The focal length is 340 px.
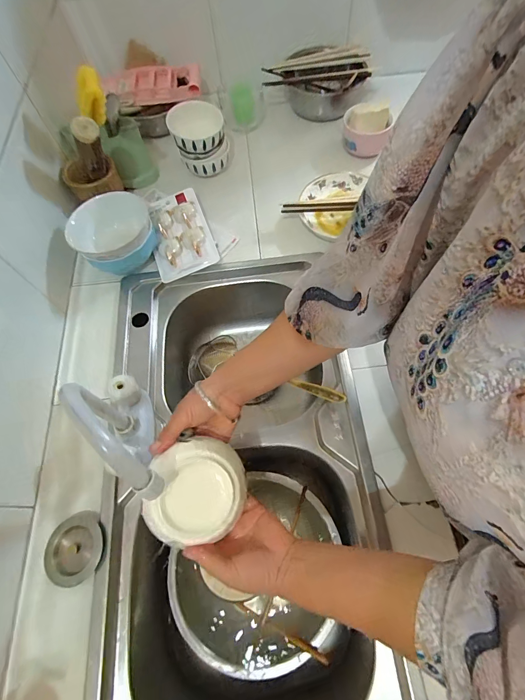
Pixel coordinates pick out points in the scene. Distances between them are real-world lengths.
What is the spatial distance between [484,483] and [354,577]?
167 mm

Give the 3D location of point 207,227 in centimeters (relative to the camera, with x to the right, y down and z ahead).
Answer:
(-10.6, -24.3, 69.6)

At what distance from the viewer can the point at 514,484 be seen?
0.624 ft

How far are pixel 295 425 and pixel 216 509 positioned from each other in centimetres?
22.2

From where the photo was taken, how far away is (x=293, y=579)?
13.23 inches

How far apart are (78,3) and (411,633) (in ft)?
4.134

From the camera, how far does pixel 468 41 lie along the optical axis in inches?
7.36

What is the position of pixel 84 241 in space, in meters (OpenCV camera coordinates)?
(-0.327, -0.201, 0.664)

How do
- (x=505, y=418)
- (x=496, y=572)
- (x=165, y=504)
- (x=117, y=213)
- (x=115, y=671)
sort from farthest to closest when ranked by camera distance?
(x=117, y=213) > (x=115, y=671) > (x=165, y=504) > (x=496, y=572) > (x=505, y=418)

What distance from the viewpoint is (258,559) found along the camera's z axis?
0.360 metres

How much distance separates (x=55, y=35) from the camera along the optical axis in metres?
0.895

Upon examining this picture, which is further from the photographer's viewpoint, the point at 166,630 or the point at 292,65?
the point at 292,65

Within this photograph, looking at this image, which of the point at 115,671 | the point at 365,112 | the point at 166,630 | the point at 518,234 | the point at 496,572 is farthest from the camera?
the point at 365,112

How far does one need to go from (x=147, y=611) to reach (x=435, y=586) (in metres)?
0.483

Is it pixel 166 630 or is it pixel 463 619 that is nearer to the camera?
pixel 463 619

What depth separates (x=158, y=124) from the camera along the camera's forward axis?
0.852 m

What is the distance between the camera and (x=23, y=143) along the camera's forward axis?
61.8 centimetres

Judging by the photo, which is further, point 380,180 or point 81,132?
point 81,132

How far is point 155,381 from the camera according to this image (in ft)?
1.984

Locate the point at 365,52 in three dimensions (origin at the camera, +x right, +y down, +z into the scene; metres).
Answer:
(0.252, -0.714, 0.824)

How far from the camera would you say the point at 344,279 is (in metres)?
0.361

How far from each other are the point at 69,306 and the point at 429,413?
65.0cm
